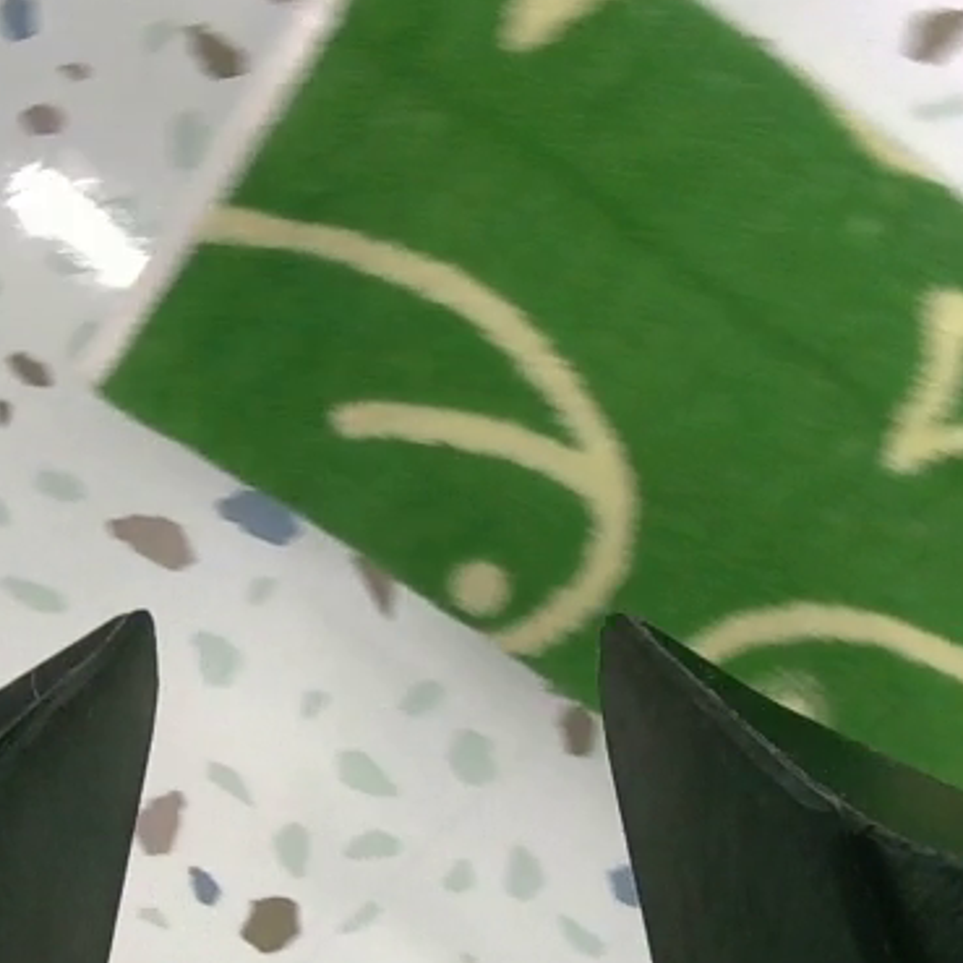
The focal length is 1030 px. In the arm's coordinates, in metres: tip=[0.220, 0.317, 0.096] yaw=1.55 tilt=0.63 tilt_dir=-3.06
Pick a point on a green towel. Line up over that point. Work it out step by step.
Green towel: at (583, 319)
Spot straight below the gripper: (407, 517)
Offset right in the picture ≈ 0.035 m
Offset up in the picture ≈ 0.042 m
Picture right, in the arm's axes = (cos(yaw), sin(yaw)) = (cos(1.55), sin(1.55)) = (0.021, 1.000)
Picture up, in the arm's axes = (-sin(yaw), cos(yaw)) = (-1.000, 0.021)
Move = offset right * picture right + offset up * picture up = 0.035 * (0.021, 1.000) + 0.042 * (-1.000, 0.021) = (-0.041, 0.036) m
New position = tip + move = (0.220, 0.317) + (-0.041, 0.036) = (0.179, 0.353) m
Length of the move = sqrt((-0.041)^2 + 0.036^2) = 0.055 m
Lined up to begin with (within 0.02 m)? 0.055 >= 0.02, so no
